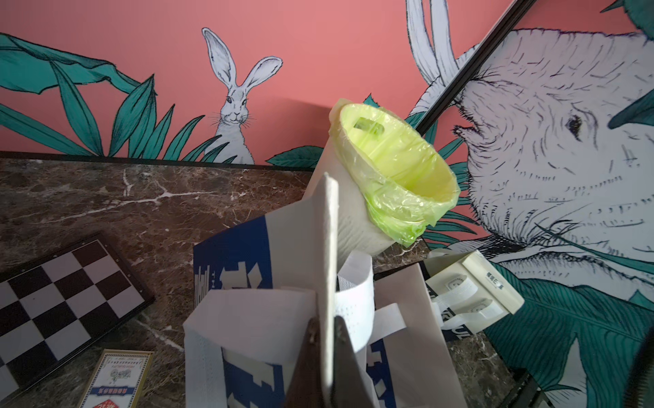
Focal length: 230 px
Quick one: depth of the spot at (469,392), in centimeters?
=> 52.3 centimeters
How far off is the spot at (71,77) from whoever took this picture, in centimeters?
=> 39.3 centimeters
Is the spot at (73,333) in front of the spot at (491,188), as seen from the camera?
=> yes
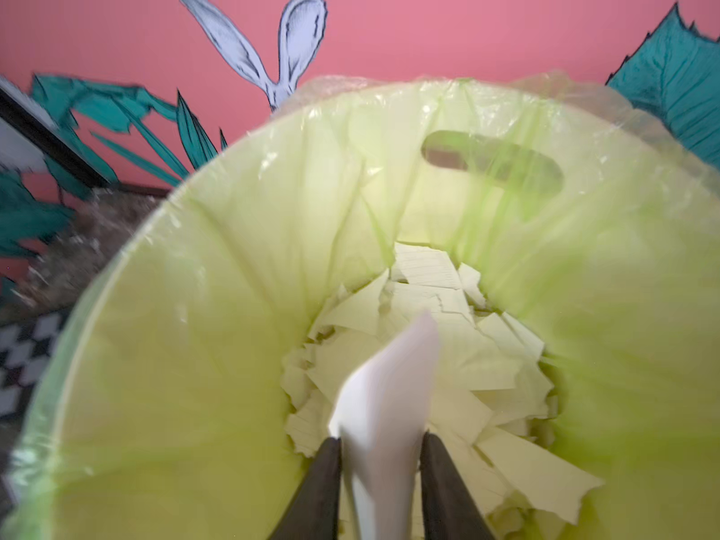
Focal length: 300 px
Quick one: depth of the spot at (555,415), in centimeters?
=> 21.5 centimeters
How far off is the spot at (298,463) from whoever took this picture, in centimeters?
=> 25.9 centimeters
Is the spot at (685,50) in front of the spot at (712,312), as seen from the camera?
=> no
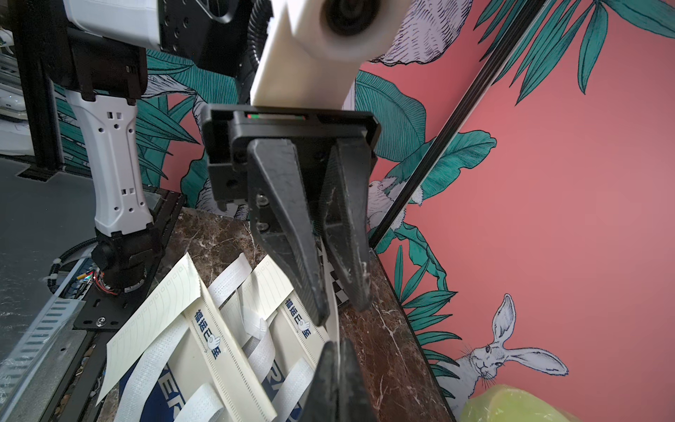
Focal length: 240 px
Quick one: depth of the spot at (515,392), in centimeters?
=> 32.1 centimeters
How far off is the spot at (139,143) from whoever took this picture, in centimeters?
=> 61.1 centimeters
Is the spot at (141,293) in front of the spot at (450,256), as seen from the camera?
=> yes
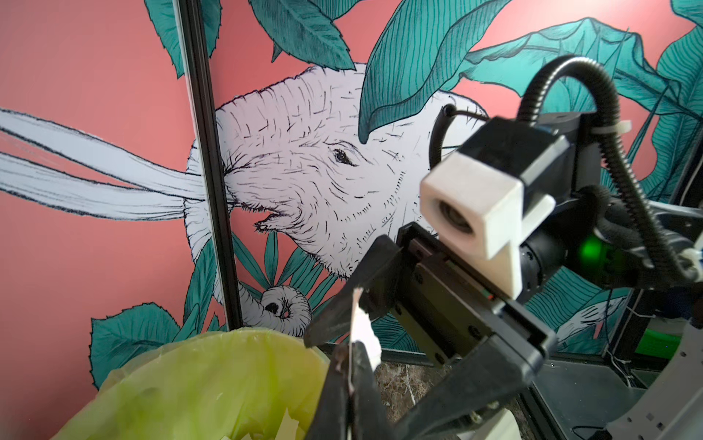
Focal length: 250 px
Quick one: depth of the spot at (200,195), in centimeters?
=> 59.2 centimeters
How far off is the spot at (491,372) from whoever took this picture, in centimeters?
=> 11.0 centimeters
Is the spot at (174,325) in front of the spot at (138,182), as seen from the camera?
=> no
